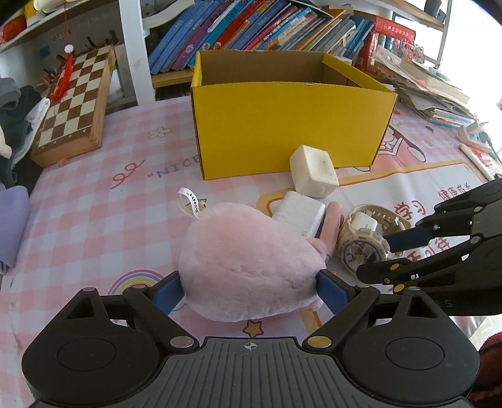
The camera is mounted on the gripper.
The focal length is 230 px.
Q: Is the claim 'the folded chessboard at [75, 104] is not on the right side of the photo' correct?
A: Yes.
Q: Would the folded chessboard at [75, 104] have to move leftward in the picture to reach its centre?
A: No.
